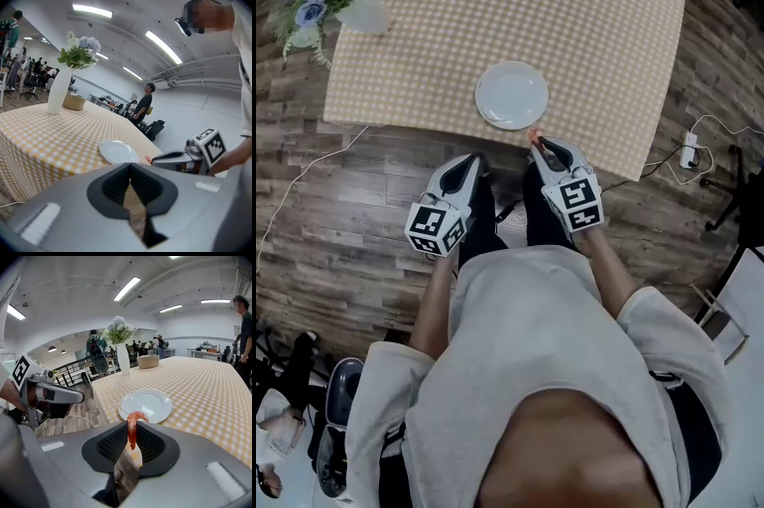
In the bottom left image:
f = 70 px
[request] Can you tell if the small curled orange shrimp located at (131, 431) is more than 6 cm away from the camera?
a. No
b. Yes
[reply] b. Yes
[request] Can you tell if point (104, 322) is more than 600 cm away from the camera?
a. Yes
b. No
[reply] b. No
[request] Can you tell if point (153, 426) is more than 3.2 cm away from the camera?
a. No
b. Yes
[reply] b. Yes
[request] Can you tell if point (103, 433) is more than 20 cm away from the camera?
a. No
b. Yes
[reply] a. No
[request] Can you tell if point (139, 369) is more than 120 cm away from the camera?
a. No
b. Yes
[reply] a. No
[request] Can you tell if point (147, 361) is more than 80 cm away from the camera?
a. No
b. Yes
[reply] a. No
